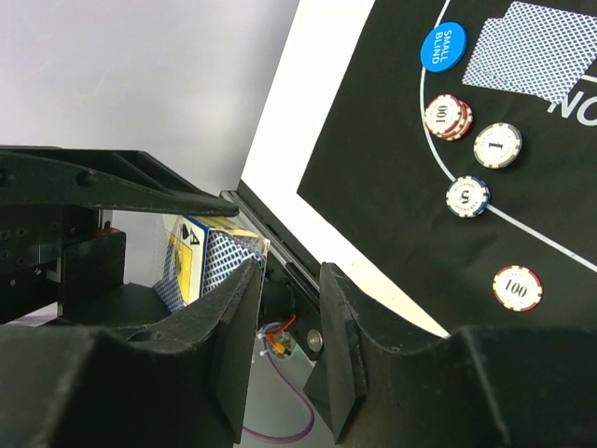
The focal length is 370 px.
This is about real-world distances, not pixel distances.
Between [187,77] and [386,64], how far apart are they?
33.7cm

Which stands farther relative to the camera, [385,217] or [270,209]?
[270,209]

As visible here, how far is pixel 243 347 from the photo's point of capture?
0.10 m

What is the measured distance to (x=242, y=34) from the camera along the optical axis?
0.62 meters

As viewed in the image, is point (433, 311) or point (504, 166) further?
point (433, 311)

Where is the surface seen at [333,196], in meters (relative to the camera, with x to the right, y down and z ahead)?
(0.052, -0.036, 0.514)

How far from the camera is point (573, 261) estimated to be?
0.966 feet

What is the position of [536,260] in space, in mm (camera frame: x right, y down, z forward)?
(208, 33, 315)

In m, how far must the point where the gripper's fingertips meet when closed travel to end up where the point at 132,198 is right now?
0.10

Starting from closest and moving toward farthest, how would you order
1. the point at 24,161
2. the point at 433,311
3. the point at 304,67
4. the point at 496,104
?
the point at 24,161 → the point at 496,104 → the point at 433,311 → the point at 304,67

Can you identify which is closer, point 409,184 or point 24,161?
point 24,161

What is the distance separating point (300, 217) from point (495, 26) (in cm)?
34.0

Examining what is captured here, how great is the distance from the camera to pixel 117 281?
0.25 meters

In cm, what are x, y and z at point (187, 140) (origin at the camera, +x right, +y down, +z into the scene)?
(-19.9, -14.9, 66.5)

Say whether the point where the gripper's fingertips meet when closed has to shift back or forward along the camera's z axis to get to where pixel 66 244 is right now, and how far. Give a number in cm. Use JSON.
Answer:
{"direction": "forward", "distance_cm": 6.0}

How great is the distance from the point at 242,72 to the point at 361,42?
253 mm

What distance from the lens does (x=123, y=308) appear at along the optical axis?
8.74 inches

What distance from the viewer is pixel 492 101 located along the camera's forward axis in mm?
348

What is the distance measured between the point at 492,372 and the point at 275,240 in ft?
1.92

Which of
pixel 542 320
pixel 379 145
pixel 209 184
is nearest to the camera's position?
pixel 542 320

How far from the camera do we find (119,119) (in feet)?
1.92

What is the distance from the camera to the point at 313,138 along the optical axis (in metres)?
0.55

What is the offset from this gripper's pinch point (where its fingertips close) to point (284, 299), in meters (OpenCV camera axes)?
(-0.014, 0.094, 0.394)

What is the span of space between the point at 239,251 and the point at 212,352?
96 millimetres

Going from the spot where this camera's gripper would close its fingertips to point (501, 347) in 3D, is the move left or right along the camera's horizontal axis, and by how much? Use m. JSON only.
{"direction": "right", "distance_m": 0.021}

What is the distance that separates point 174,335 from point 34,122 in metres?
0.59

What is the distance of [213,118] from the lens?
66.8 cm
